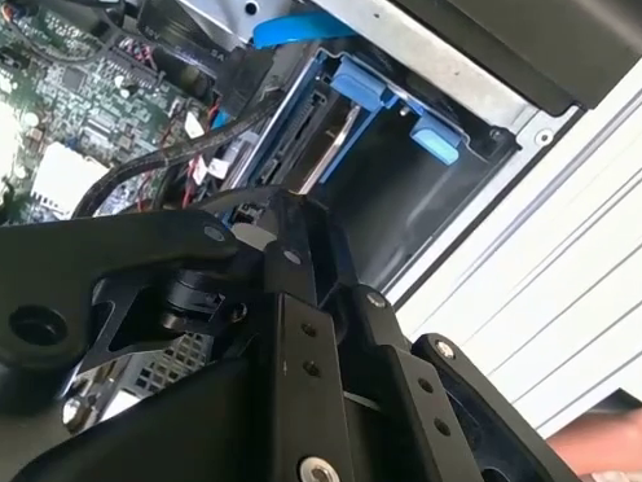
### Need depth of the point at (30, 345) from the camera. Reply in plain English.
I'd say 66 millimeters.

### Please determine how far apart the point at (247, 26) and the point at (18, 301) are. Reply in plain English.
roughly 169 millimeters

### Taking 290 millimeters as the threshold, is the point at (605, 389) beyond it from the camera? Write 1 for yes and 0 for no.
1

